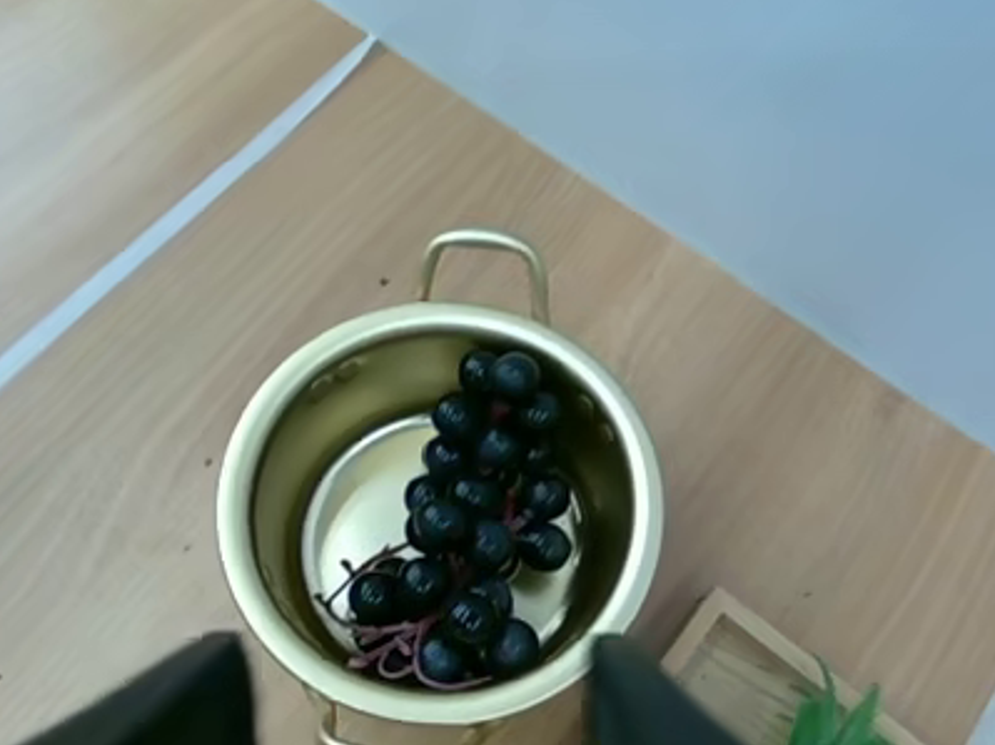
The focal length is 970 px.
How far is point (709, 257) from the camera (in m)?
0.497
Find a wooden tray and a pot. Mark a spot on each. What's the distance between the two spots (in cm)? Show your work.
Wooden tray: pixel (734, 664), depth ~ 40.6 cm
Pot: pixel (317, 464), depth ~ 42.0 cm
Offset across the image ~ 19.6 cm
Depth offset = 42.0 - 40.6 = 1.4 cm
Total distance = sqrt(offset across the image**2 + depth offset**2) = sqrt(19.6**2 + 1.4**2) = 19.6 cm
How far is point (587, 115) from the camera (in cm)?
47.3
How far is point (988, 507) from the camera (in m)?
0.452
